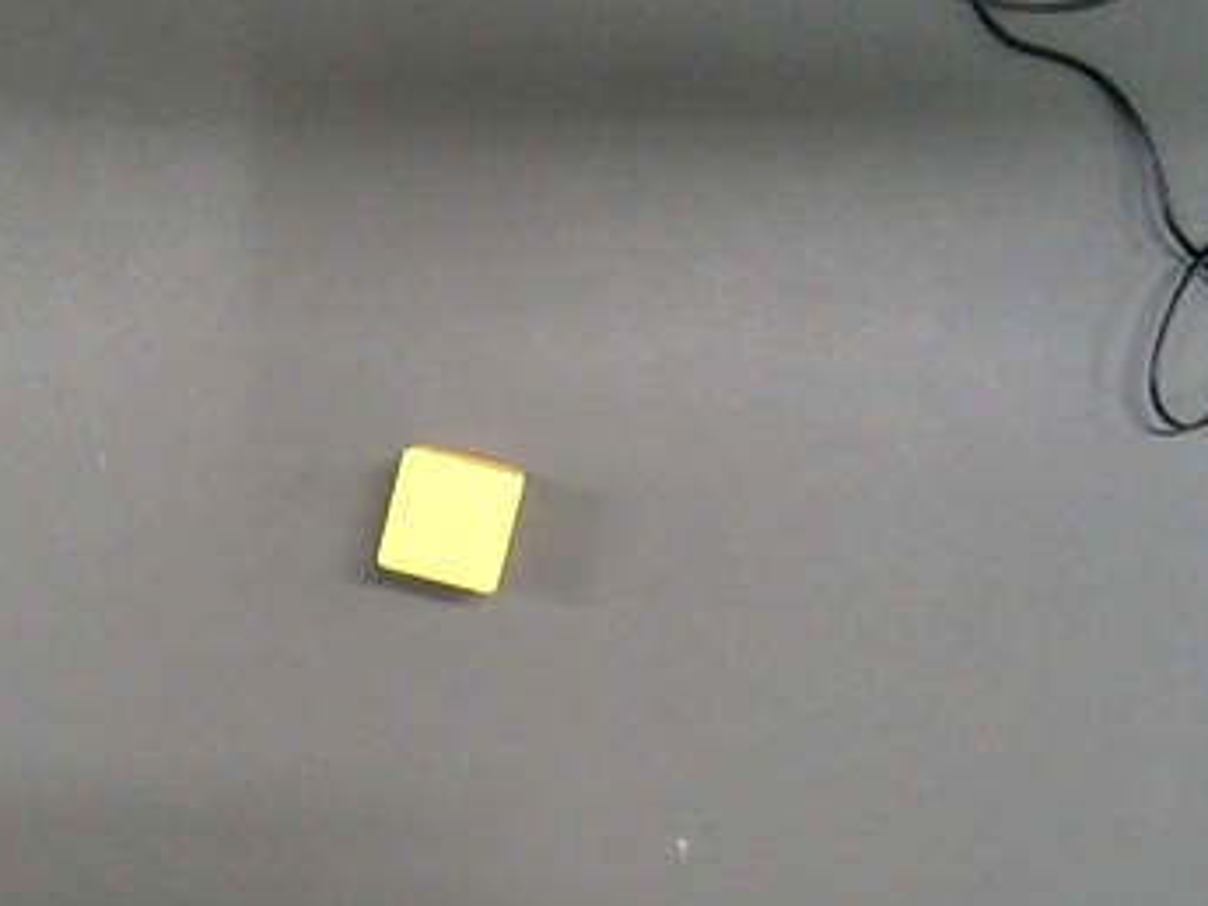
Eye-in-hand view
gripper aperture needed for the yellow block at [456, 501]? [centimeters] 5.3 cm, roughly.
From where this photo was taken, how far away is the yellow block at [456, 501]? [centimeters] Estimated at 57.2 cm.
